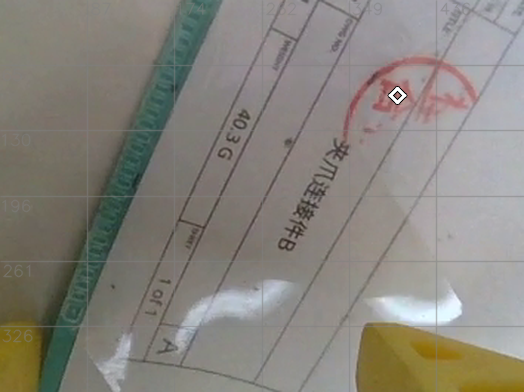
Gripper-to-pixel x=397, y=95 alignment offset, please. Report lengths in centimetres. right: 3.5 cm / up: 3.2 cm
